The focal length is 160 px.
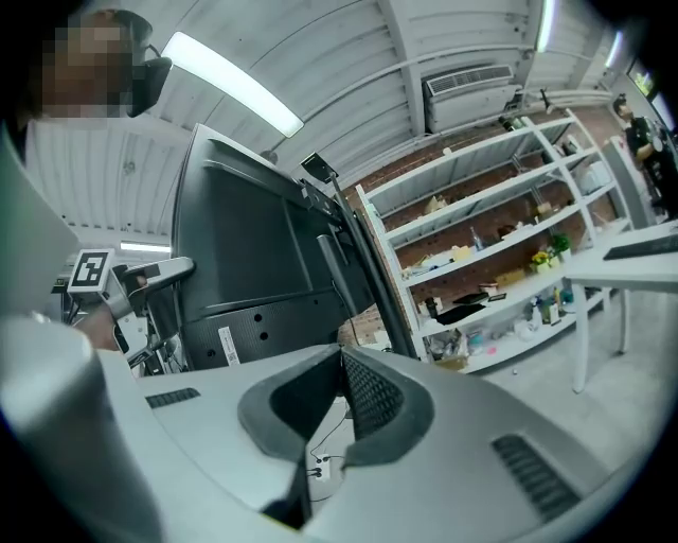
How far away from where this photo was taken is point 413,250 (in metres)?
1.795

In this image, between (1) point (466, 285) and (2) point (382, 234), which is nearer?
(2) point (382, 234)

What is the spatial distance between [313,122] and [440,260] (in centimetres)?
193.1

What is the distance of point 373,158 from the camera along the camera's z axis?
1.880 m

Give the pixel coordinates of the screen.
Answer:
[254,249]

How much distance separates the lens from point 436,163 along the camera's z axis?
1.109m

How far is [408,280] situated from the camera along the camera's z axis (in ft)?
3.990

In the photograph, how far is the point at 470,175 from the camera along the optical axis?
1.428 m

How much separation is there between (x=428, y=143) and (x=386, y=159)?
0.629m

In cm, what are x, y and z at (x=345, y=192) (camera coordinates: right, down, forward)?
(7.5, -112.1, 220.9)

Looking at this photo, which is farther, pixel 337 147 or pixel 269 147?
pixel 337 147

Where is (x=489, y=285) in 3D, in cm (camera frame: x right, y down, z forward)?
(140.6, 15.7, 118.4)

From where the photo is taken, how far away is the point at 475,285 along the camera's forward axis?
148.5 centimetres

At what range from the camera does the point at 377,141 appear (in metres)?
1.883

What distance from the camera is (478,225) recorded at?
146.1 centimetres

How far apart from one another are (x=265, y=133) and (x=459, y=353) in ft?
8.936

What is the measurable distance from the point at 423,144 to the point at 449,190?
29.10 inches

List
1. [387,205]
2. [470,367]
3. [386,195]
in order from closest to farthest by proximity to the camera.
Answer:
1. [470,367]
2. [386,195]
3. [387,205]

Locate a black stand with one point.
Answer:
[384, 282]
